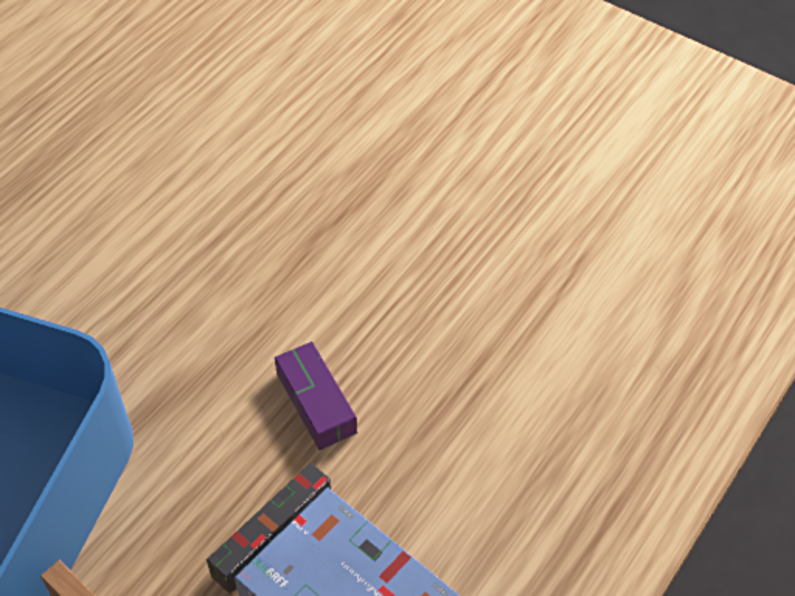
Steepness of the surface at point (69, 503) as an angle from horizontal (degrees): 90 degrees
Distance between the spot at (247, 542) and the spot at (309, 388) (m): 0.122 m
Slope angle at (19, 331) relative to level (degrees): 90 degrees
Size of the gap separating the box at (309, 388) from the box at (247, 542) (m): 0.023 m
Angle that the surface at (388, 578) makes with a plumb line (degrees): 90 degrees
